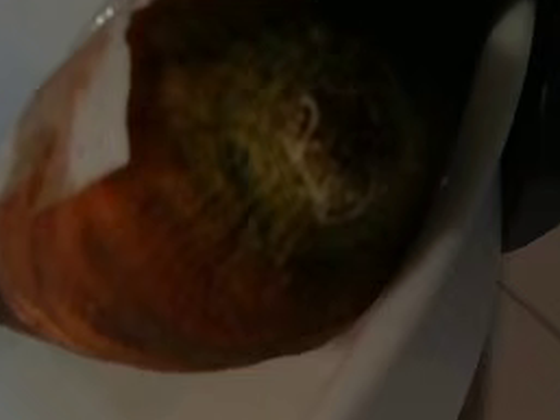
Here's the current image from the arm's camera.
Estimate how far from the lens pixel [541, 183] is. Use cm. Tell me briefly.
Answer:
Measured from the camera, pixel [541, 183] is 8cm away.
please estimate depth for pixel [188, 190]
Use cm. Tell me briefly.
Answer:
The camera is separated from pixel [188, 190] by 6cm.
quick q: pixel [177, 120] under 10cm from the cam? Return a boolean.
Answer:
True
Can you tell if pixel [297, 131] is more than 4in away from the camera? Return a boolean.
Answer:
False
